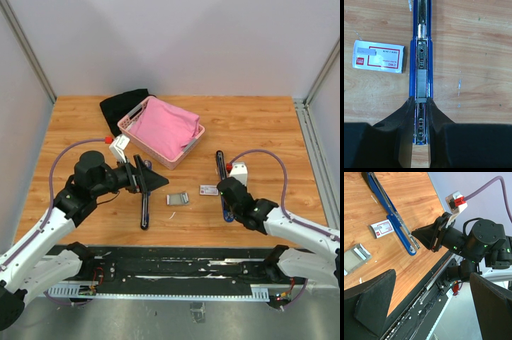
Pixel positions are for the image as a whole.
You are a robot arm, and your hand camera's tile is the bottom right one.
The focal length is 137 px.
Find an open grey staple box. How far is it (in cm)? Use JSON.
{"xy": [350, 260], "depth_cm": 31.5}
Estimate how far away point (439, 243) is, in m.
0.36
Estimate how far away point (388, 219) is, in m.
0.42
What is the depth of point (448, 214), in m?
0.34
